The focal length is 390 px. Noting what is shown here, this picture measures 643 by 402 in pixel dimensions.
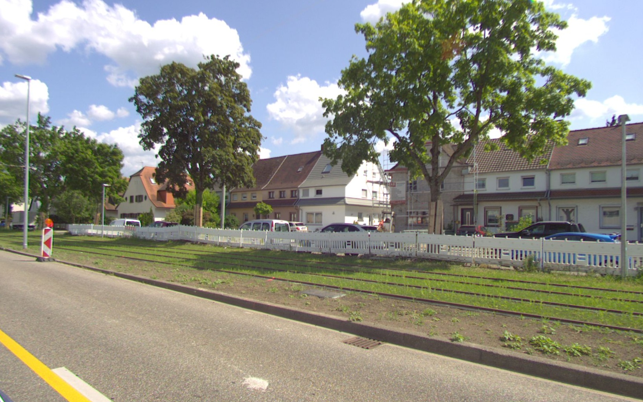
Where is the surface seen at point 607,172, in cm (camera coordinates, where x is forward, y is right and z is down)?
(2689, 1930, -188)

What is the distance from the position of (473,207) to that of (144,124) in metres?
25.9

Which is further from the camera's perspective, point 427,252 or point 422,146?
point 422,146

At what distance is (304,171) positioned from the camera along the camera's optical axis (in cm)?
4756

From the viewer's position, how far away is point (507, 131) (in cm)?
1685

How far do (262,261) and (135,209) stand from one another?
52.6 m

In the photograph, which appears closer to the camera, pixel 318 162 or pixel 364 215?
pixel 364 215

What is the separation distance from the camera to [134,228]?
3060cm

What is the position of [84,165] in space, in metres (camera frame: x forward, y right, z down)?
(36.16, -22.04, -3.24)

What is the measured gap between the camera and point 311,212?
43294 millimetres

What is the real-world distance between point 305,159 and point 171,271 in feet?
126

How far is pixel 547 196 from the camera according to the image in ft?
93.8

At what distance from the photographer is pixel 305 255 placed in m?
18.7

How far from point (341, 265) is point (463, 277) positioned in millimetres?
4771

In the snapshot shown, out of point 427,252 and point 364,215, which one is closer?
point 427,252

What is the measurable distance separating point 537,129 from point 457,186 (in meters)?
17.6

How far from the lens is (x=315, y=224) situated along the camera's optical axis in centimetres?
4328

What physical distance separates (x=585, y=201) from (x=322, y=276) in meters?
24.1

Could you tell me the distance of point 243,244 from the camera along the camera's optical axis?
2216cm

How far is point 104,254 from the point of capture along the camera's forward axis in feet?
61.3

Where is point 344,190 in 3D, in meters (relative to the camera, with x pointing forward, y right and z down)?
(40.63, 2.36, -1.00)

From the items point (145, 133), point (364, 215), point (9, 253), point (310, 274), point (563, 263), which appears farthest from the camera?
point (364, 215)

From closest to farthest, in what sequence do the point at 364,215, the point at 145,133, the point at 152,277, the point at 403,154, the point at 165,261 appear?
the point at 152,277 → the point at 165,261 → the point at 403,154 → the point at 145,133 → the point at 364,215
